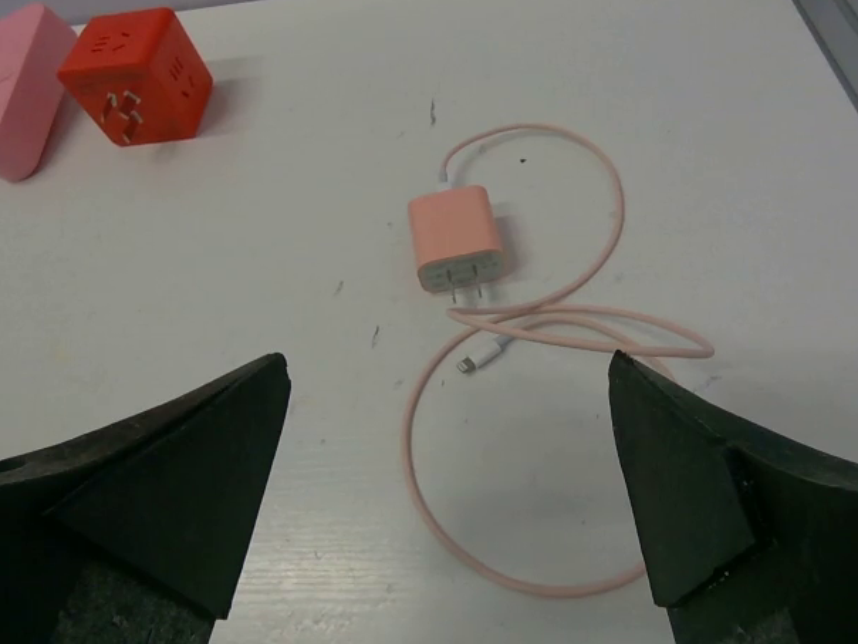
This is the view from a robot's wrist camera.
viewer distance to the pink plug seen at (456,242): 26.4cm
the red cube seen at (135,78) distance (gripper tips): 30.7cm
fingertip approach distance the pink strip seen at (27,50): 29.0cm
